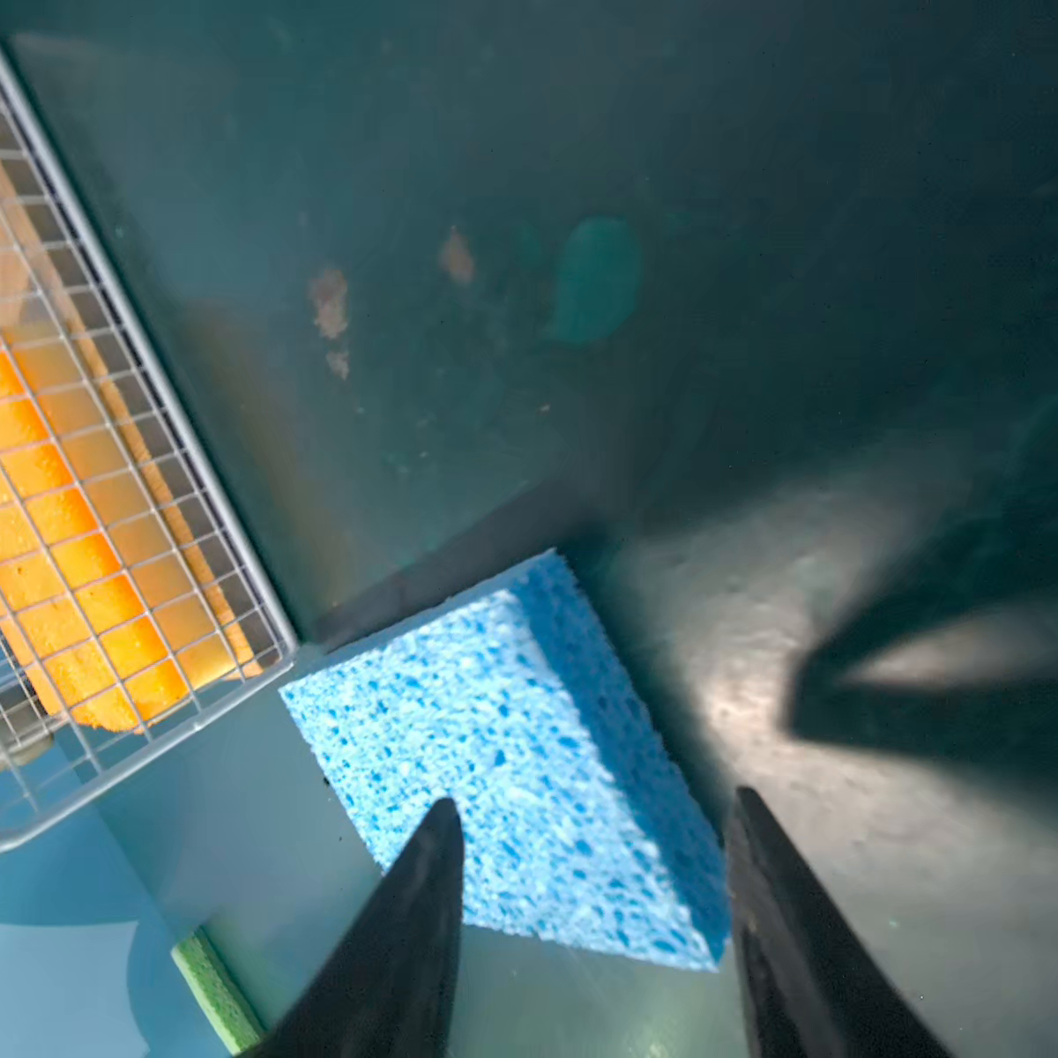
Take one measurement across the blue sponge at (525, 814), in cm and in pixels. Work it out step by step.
Real size ≈ 7.8 cm
Edge pixels: (417, 616), (600, 951)
Size in pixels = sqrt((600 - 417)^2 + (951 - 616)^2) = 382 px
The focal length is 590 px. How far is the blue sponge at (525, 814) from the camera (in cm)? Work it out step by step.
Depth = focal length * real size / size in pixels = 590 * 7.8 / 382 = 12.0 cm
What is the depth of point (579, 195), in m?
0.09
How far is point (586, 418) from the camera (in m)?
0.10
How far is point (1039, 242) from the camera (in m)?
0.06
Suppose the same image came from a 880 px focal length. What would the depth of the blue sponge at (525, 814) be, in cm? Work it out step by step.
Depth = focal length * real size / size in pixels = 880 * 7.8 / 382 = 18.0 cm
